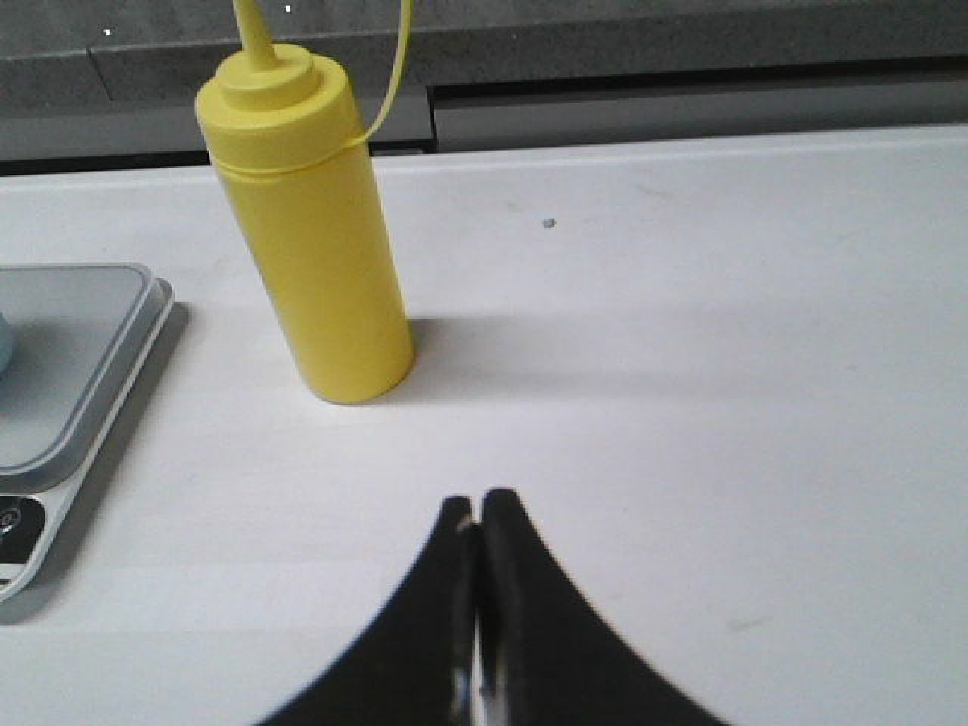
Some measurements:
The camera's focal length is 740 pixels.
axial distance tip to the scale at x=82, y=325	281 millimeters
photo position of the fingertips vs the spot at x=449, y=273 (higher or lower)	lower
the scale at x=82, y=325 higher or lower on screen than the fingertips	higher
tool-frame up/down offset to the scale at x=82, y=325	down by 60 millimeters
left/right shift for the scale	left by 218 millimeters
